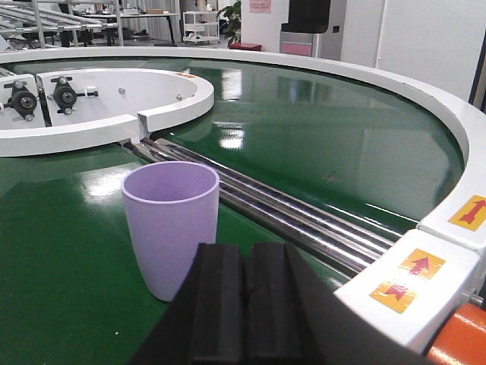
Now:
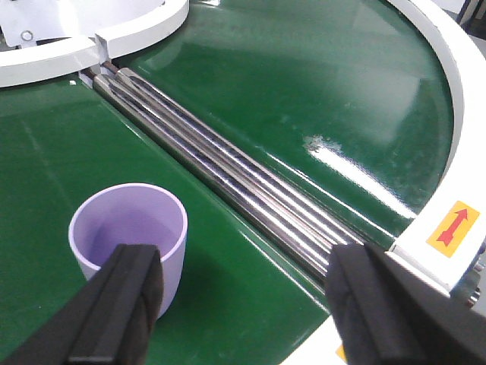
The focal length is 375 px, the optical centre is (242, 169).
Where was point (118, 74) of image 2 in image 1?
[154, 144]
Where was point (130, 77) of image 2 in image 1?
[166, 145]
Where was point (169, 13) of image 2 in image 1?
[198, 99]
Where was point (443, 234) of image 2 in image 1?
[464, 216]
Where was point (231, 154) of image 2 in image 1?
[256, 187]
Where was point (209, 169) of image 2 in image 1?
[236, 197]
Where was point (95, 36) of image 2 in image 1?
[136, 114]
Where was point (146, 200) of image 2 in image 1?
[183, 179]
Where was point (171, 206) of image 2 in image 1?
[205, 179]
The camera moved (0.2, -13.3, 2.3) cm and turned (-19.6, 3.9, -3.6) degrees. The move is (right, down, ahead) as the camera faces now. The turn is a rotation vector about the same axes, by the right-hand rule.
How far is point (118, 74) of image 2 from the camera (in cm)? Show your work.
Same point in image 1: (154, 144)
Lens distortion: small
Corrected for the turn = (154, 144) rotated by (19.6, -3.9, 3.6) degrees = (123, -3)
Disparity in y = -3 - 74 = -77 px
Pixels from centre = -3 - 169 = -172 px
Depth = (focal length × move down - pixels from centre × move ahead) / disparity = (375 × (-13.3) - (-172) × 2.3) / (-77) = (-4987.5 - (-395.6)) / (-77) = -4591.9 / (-77) = 59.6 cm
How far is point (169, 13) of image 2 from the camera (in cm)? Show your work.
Same point in image 1: (198, 99)
Lens distortion: small
Corrected for the turn = (198, 99) rotated by (19.6, -3.9, 3.6) degrees = (173, -55)
Disparity in y = -55 - 13 = -68 px
Pixels from centre = -55 - 169 = -224 px
Depth = (focal length × move down - pixels from centre × move ahead) / disparity = (375 × (-13.3) - (-224) × 2.3) / (-68) = (-4987.5 - (-515.2)) / (-68) = -4472.3 / (-68) = 65.8 cm
